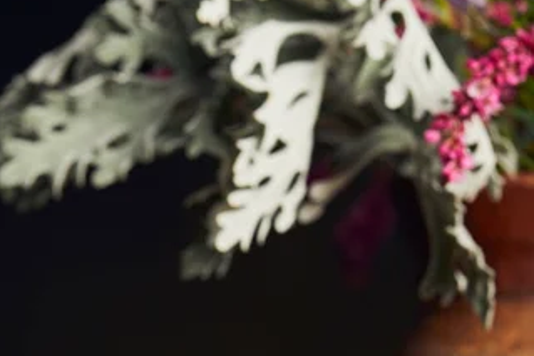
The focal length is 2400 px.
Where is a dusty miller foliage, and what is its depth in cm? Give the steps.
Location: (253, 96)
Opposite edges: (17, 81), (489, 136)
Apparent span = √((489 − 17)² + (136 − 81)²) = 475 px
Physical span ≈ 17.6 cm
Distance = focal length × physical span / apparent span = 2400 × 17.6 / 475 = 88.9 cm
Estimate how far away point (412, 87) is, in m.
0.83
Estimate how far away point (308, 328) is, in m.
1.15
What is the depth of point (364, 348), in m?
1.14
